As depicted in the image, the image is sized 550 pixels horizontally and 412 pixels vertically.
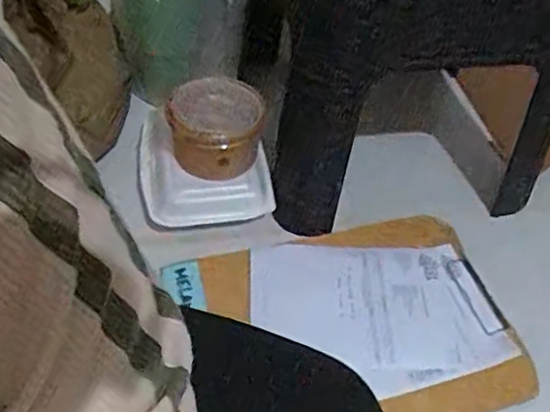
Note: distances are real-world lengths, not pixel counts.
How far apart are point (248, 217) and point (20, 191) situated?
1.616 ft

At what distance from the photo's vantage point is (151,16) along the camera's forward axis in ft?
2.384

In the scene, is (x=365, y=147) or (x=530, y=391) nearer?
(x=530, y=391)

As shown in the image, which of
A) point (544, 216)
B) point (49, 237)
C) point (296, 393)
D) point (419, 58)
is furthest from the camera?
point (544, 216)

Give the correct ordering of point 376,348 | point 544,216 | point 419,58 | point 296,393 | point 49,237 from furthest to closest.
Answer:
point 544,216
point 376,348
point 419,58
point 296,393
point 49,237

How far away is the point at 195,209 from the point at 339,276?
17.1cm

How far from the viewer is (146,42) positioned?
2.451 ft

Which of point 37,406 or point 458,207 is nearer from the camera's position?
point 37,406

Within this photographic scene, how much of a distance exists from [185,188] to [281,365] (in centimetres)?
34.1

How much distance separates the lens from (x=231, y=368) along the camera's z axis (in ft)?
1.240

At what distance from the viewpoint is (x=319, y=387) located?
1.231 feet

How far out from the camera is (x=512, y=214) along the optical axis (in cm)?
78.4

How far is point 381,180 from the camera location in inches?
33.49

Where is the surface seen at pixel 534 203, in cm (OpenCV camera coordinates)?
(31.9, -0.4, 77.1)

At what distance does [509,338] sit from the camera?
1.993 feet

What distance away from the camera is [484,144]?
768 millimetres

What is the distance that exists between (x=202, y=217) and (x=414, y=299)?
242mm

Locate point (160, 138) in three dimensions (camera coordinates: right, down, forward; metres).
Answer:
(-0.125, -0.074, 0.691)

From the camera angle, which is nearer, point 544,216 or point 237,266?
point 237,266

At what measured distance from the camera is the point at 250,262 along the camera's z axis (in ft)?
2.253

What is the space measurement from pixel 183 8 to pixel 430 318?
424mm

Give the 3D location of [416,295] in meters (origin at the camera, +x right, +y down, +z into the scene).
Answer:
(0.147, 0.092, 0.650)

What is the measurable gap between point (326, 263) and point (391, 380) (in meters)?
0.138
